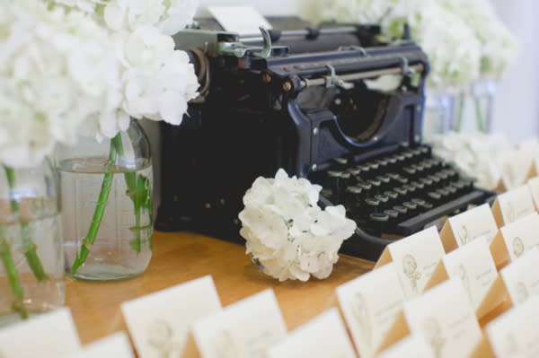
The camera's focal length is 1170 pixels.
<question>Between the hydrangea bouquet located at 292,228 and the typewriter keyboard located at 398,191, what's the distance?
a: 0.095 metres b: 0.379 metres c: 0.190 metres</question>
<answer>c</answer>
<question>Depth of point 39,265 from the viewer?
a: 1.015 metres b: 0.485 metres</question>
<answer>a</answer>
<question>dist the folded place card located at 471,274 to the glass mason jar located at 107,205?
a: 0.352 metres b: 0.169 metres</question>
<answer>a</answer>
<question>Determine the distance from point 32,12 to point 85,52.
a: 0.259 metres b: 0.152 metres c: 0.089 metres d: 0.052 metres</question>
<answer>d</answer>
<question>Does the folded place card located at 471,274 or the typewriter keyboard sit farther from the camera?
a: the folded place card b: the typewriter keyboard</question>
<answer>b</answer>
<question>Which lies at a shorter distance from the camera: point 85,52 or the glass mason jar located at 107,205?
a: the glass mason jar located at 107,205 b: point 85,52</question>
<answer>b</answer>
